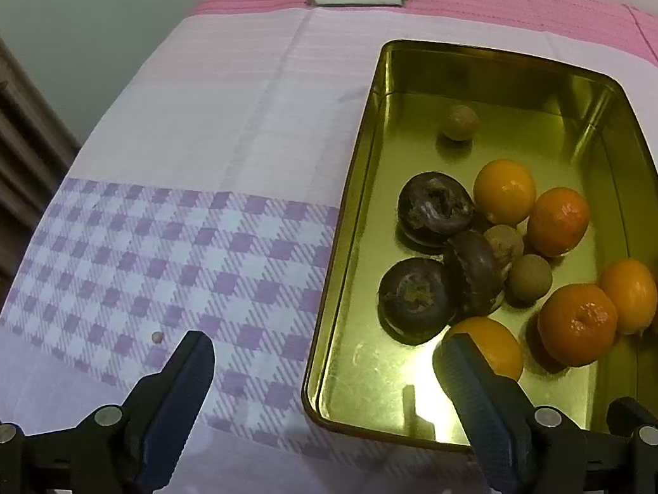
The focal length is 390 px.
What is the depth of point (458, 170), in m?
0.232
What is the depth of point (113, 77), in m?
0.693
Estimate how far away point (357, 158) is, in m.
0.186
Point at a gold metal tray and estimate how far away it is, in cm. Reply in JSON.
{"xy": [565, 120], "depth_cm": 24.3}
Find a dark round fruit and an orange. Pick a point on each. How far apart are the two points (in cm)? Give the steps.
Dark round fruit: pixel (414, 295), depth ≈ 17.3 cm
Orange: pixel (576, 324), depth ≈ 14.6 cm
Difference across the image ≈ 7.4 cm
Depth difference = 17.3 − 14.6 = 2.7 cm
Distance = √(difference across the image² + depth difference²) = √(7.4² + 2.7²) = 7.9 cm
